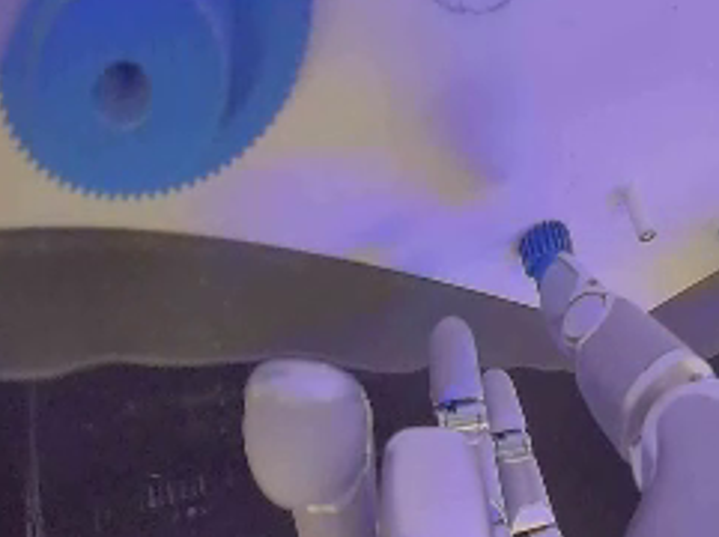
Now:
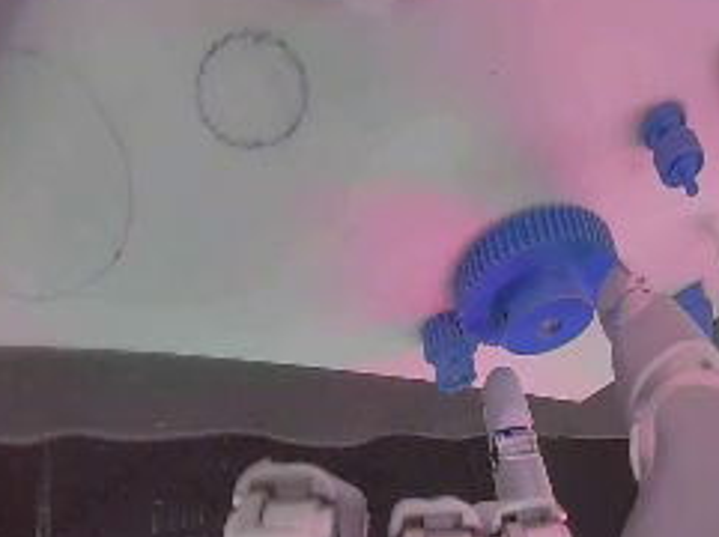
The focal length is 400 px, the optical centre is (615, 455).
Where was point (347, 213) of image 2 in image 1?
[511, 103]
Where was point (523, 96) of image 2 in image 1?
[687, 32]
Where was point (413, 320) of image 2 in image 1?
[517, 228]
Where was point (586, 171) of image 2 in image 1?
[705, 105]
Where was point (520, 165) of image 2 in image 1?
[662, 90]
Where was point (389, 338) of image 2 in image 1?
[494, 247]
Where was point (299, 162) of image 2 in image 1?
[492, 39]
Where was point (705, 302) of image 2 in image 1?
out of view
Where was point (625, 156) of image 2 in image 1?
out of view
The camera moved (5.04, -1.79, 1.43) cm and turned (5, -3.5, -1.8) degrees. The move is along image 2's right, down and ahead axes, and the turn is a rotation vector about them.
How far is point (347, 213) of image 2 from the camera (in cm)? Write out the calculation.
In image 1: (511, 103)
Lens distortion: too large to triangulate
Depth ≈ 8.4 cm
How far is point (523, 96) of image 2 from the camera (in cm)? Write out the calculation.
In image 1: (687, 32)
Lens distortion: too large to triangulate
Depth ≈ 7.9 cm
